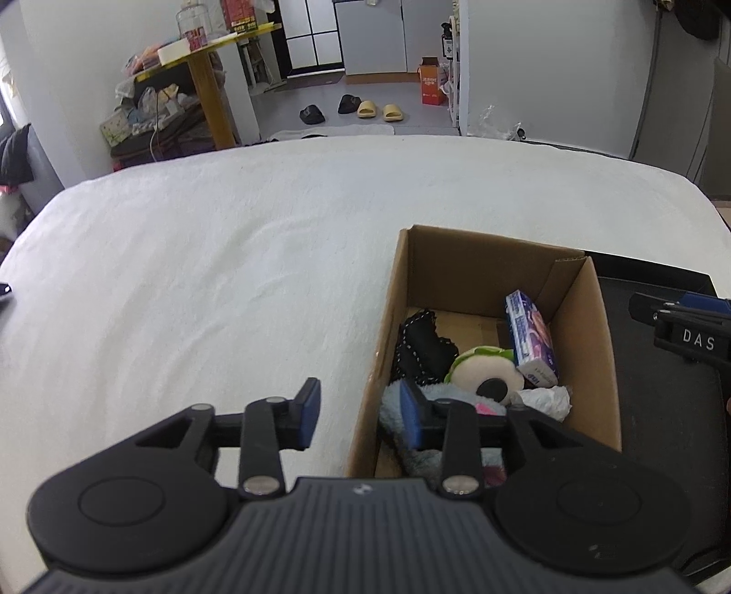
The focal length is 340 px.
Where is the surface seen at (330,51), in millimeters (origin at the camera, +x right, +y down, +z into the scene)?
(-274, -2246, 2394)

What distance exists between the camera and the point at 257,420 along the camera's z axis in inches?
3.41

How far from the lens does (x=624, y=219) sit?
387 millimetres

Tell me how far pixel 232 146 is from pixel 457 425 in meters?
1.22

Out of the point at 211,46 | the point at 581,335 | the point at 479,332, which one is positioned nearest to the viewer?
the point at 581,335

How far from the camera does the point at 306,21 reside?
7.137ft

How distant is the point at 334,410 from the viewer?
0.27 metres

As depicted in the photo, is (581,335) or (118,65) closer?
(581,335)

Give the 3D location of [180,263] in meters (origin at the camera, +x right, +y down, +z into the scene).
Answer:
(-0.254, -0.059, 0.428)

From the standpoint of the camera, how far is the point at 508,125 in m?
1.26

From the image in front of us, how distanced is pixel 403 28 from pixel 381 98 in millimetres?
665

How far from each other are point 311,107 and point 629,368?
1.99 m

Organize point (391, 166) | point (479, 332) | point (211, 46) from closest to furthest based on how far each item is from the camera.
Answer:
point (479, 332) < point (391, 166) < point (211, 46)

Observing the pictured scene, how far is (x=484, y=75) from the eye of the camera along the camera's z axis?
3.748 ft

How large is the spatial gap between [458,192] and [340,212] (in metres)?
0.17

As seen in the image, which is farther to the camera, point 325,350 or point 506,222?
point 506,222

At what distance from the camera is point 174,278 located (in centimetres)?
40.9

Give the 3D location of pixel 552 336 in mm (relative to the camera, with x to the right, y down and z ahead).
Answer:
(172, 28, 271)

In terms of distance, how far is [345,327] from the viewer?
1.072 feet

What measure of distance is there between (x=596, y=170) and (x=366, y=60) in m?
2.32

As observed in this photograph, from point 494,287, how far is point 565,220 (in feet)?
0.78

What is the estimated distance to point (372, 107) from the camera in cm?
171.2
